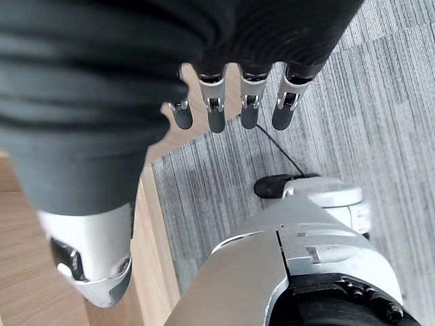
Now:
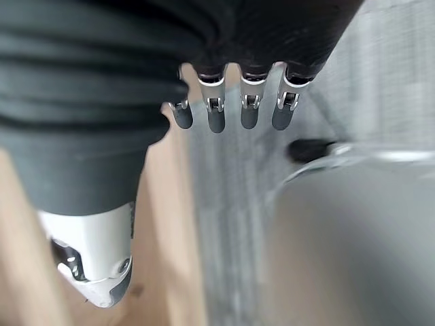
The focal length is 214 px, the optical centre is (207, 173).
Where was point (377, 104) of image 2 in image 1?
[326, 138]
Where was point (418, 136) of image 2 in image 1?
[369, 162]
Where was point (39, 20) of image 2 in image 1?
on the gripper
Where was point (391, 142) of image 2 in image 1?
[346, 170]
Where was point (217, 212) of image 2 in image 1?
[199, 259]
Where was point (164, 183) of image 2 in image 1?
[141, 235]
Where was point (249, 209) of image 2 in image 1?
hidden
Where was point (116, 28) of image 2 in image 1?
on the gripper
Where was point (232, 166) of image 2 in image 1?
[208, 209]
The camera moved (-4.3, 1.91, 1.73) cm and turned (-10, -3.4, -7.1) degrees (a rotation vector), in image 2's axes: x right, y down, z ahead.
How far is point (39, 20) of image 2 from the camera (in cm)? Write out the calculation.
In image 1: it moves with the camera, so can't triangulate
Depth by eye ≈ 3.8 cm
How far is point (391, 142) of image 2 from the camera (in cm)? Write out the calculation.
In image 1: (346, 170)
Lens distortion: small
Without the rotation = (346, 170) rotated by (10, 3.4, 7.1) degrees = (368, 150)
Disparity in x = 368 - 391 = -23 px
Pixels from centre = 368 - 207 = 161 px
Depth = (focal length × move right - pixels from centre × move ahead) / disparity = (214 × (-4.3) - 161 × 1.73) / (-23) = (-920.2 - 278.53) / (-23) = -1198.73 / (-23) = 52.1 cm
